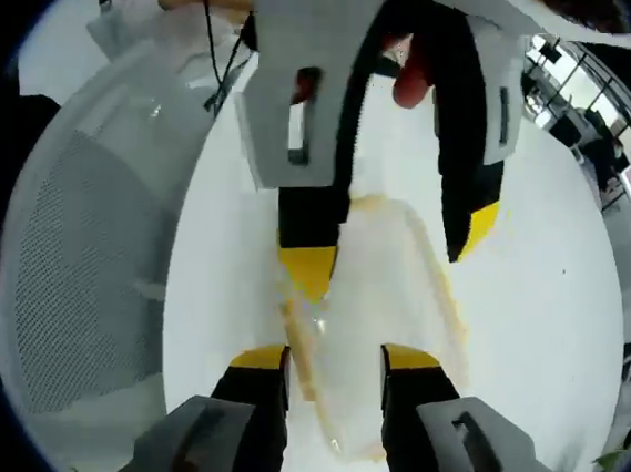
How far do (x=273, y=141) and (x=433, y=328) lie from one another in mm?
223

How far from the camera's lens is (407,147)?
29.3cm

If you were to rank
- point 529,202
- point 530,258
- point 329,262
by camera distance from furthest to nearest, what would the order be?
point 529,202
point 530,258
point 329,262

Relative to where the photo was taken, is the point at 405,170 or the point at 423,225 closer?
the point at 423,225

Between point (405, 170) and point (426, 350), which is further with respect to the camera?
point (405, 170)

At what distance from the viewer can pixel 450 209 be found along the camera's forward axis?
0.100m

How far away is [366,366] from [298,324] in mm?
73

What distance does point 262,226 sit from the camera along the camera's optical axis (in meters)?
0.233

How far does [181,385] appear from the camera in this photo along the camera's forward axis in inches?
6.49

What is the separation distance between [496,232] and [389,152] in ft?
0.608

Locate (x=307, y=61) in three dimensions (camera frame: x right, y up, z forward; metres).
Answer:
(-0.003, 0.043, 0.047)

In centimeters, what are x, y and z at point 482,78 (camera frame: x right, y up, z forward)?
(5.6, 5.5, 5.1)

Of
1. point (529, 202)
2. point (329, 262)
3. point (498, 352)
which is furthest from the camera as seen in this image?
point (529, 202)

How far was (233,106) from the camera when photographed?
0.306 m

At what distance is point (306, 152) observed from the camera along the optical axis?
2.51 inches

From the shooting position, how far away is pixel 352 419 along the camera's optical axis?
0.537 ft

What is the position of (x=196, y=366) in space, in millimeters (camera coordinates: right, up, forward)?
(-113, -120, 175)

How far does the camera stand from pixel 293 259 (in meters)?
0.089

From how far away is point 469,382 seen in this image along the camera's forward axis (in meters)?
0.175

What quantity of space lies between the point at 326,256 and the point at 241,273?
0.148m

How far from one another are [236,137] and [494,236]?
0.367 metres

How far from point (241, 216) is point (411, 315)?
0.198m

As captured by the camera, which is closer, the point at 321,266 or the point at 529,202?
the point at 321,266
